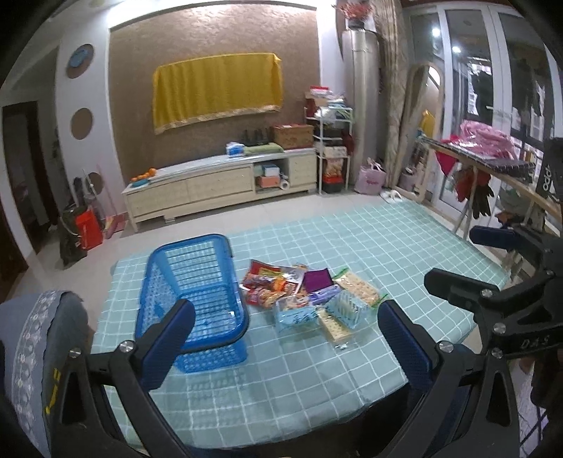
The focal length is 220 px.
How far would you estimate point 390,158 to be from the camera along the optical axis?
1929 millimetres

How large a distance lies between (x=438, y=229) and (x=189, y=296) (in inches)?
33.07

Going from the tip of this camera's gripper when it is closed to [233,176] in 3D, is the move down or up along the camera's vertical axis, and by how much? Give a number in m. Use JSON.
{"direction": "up", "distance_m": 0.523}

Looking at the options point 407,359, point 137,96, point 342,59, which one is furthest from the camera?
point 342,59

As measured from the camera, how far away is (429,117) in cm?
232.5

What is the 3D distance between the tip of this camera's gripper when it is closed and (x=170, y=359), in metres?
0.077

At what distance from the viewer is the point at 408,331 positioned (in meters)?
0.075

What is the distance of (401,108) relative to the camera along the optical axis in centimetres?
161.8

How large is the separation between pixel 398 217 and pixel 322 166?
1.262 meters

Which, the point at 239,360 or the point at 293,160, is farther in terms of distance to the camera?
the point at 293,160

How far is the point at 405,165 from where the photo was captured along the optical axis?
2158 millimetres

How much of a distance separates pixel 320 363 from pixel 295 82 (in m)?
2.125

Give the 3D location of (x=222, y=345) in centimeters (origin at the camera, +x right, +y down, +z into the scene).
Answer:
(-8.1, 14.1, 25.0)

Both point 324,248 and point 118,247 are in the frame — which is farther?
point 118,247

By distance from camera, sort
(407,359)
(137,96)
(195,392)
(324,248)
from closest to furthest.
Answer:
(407,359), (195,392), (324,248), (137,96)

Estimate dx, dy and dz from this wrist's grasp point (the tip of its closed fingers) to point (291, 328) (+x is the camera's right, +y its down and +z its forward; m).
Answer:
(0.015, 0.147, 0.276)

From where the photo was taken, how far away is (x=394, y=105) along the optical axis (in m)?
1.600

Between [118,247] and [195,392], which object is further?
[118,247]

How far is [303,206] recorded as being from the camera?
5.834ft

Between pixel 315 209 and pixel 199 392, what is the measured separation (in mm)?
1578

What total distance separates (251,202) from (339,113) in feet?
3.681

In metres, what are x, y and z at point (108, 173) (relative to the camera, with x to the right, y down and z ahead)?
(-1.669, -0.603, 1.486)

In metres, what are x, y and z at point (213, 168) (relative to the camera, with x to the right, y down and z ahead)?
(-0.554, -0.532, 1.574)

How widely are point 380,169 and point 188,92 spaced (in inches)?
75.23

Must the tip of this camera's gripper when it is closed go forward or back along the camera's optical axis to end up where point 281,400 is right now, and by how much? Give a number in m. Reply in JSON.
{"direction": "forward", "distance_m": 0.154}

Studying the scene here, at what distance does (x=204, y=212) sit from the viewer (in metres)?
1.777

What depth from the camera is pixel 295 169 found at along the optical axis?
183.2 centimetres
